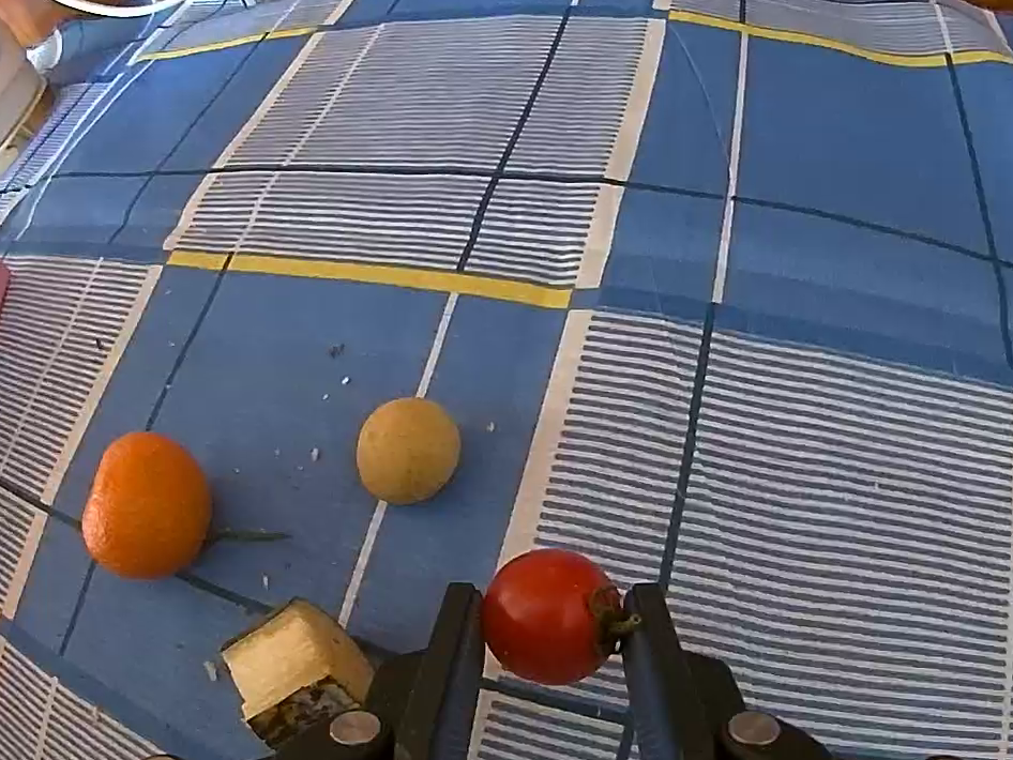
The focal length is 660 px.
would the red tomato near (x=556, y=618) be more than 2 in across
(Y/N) N
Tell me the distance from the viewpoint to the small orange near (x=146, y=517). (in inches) Roughly 5.8 in from the viewpoint.
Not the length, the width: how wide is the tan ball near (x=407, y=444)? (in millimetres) I'd put it at 26 mm.
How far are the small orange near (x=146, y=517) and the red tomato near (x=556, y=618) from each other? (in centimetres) Just about 11.4 cm.
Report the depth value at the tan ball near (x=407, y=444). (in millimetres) I'd estimate 156 mm.
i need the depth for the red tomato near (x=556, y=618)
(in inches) Around 4.1 in.
